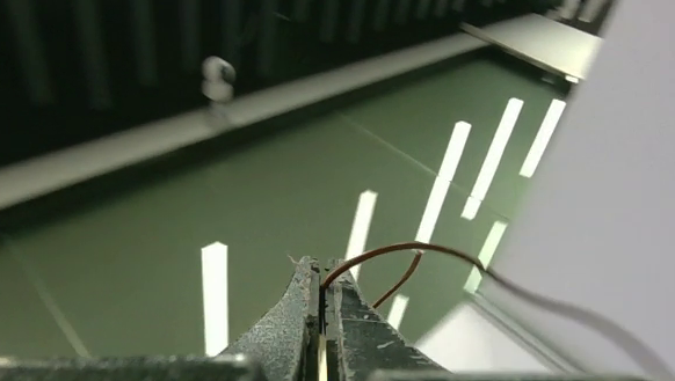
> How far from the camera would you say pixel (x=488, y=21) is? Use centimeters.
300.3 centimeters from the camera.
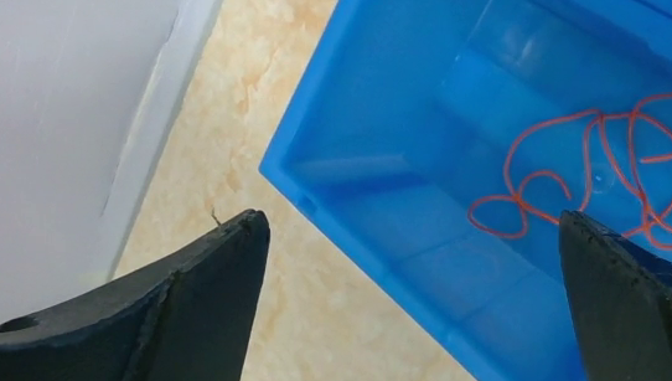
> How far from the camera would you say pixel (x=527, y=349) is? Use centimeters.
22.6 centimeters from the camera.
